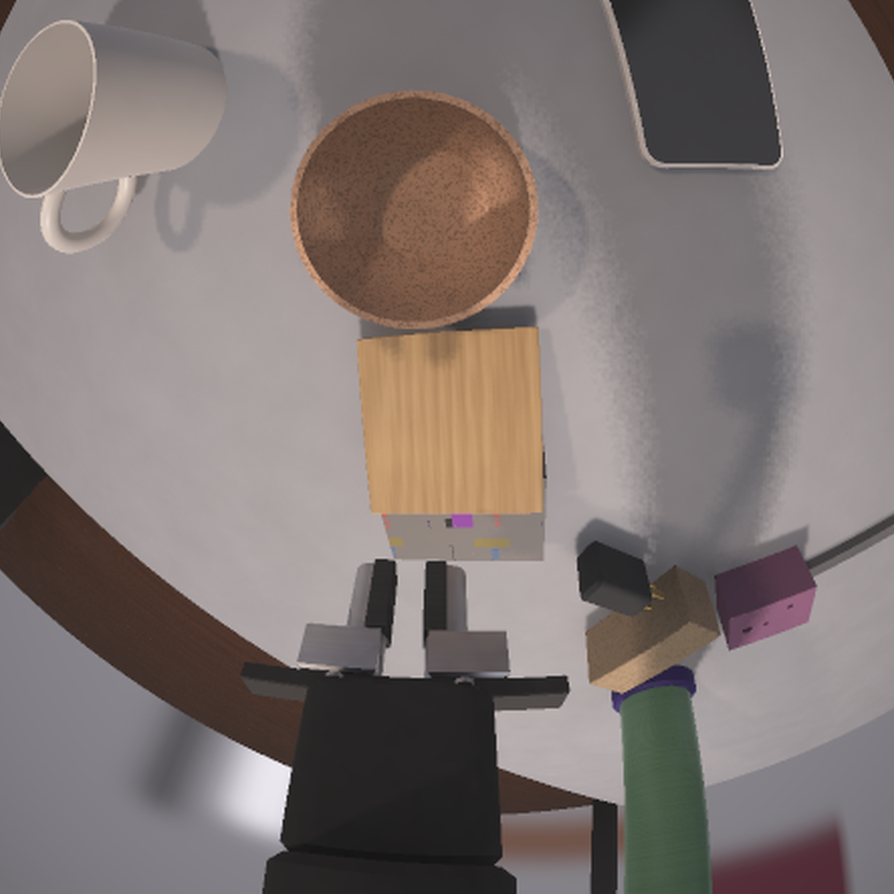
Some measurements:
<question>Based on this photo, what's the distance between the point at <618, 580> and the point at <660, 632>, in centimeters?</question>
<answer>6 cm</answer>
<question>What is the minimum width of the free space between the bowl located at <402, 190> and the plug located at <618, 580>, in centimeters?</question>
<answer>17 cm</answer>
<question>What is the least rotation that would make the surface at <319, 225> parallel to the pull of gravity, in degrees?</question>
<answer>12°</answer>
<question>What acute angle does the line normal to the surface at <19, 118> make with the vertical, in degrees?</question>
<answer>90°</answer>
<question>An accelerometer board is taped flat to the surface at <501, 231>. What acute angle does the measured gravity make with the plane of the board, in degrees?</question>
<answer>31°</answer>
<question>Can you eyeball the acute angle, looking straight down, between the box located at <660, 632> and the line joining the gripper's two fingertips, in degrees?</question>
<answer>63°</answer>
